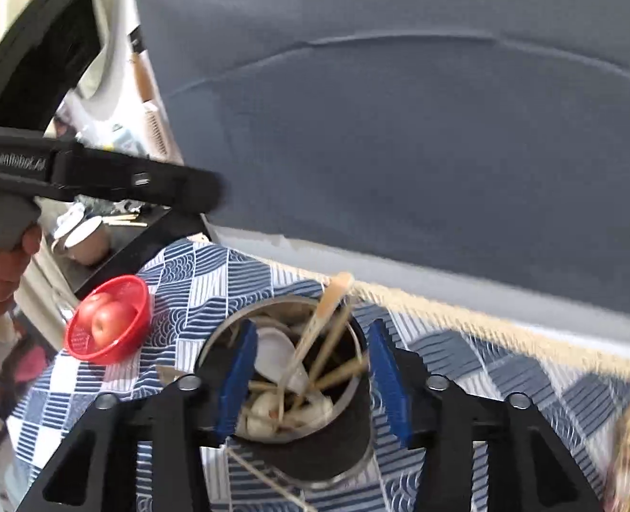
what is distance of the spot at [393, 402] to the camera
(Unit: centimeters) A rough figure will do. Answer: I'd estimate 8cm.
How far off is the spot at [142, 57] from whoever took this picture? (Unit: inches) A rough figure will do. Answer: I'd say 17in.
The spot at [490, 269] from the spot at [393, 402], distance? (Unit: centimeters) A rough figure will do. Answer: Looks like 34cm.
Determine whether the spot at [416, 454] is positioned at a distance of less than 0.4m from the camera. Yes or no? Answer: Yes
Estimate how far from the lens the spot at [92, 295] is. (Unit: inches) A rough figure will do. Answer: It's about 16in away.
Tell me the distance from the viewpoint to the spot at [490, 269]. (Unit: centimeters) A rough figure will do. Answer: Approximately 35cm.
